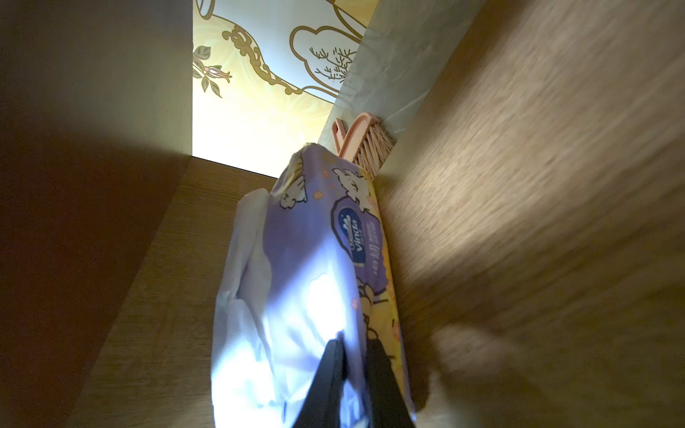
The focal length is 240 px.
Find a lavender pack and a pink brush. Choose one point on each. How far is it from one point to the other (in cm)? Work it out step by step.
Lavender pack: pixel (308, 259), depth ≈ 10.6 cm
Pink brush: pixel (365, 144), depth ≈ 22.1 cm
Gap in the image plane ≈ 8.5 cm
Depth gap = 22.1 - 10.6 = 11.5 cm
Total distance = √(gap in the image plane² + depth gap²) = √(8.5² + 11.5²) = 14.3 cm
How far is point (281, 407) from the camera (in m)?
0.097
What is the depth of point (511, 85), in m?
0.083
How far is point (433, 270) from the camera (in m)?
0.107
